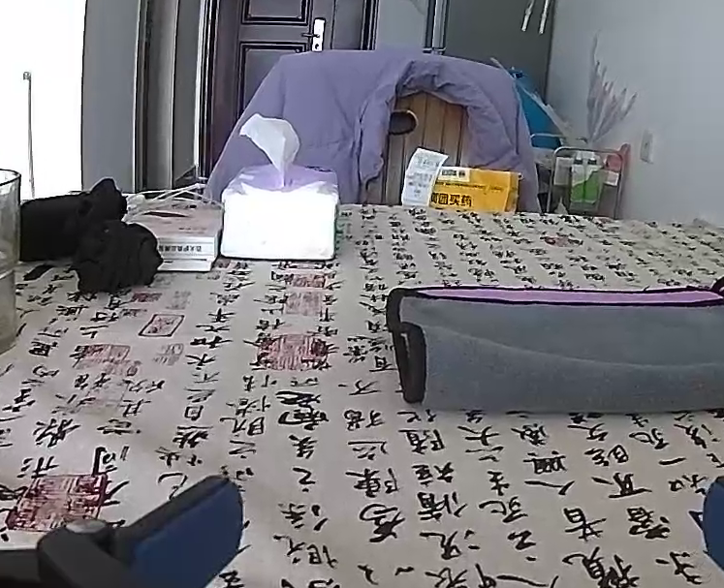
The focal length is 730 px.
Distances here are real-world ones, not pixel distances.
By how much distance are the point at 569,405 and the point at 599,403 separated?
18 mm

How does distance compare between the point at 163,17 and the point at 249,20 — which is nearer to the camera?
the point at 163,17

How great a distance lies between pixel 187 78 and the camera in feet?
14.512

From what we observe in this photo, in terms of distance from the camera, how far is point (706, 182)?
5.567 ft

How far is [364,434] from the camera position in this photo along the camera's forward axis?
35.8 centimetres

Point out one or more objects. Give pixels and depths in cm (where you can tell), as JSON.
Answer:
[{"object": "tissue box", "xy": [278, 227], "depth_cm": 62.4}, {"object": "table", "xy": [438, 531], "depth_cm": 28.3}, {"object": "grey towel", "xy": [613, 353]}]

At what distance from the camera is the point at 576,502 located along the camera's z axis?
30.1 cm

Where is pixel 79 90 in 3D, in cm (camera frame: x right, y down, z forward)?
(-115.8, -80.9, 269.6)

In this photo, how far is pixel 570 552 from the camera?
10.50 inches

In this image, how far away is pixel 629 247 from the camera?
0.743m

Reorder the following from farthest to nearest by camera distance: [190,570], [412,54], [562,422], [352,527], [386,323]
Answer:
1. [412,54]
2. [386,323]
3. [562,422]
4. [352,527]
5. [190,570]

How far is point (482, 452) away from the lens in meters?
0.342

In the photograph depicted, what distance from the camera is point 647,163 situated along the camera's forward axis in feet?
6.757

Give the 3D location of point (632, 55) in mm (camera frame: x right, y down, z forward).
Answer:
(875, -800, 2193)

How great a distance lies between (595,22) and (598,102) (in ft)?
1.120

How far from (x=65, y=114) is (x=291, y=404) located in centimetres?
274.0

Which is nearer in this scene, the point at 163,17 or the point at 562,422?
the point at 562,422

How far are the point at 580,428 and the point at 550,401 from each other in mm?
22
